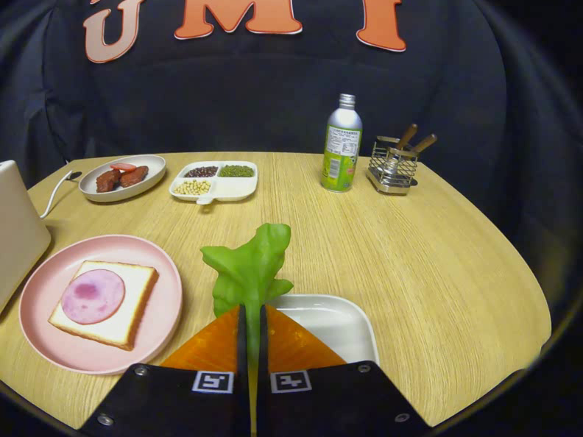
| pixel (202, 232)–the white tray at (339, 321) distance | 23.9 cm. |
| camera-to-pixel (437, 319) distance | 21.3 cm. |
| pixel (99, 131)-pixel (417, 149) closer to camera | Pixel (417, 149). |
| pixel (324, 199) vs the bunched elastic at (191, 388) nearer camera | Bunched elastic not visible. |
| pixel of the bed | No bed visible. |
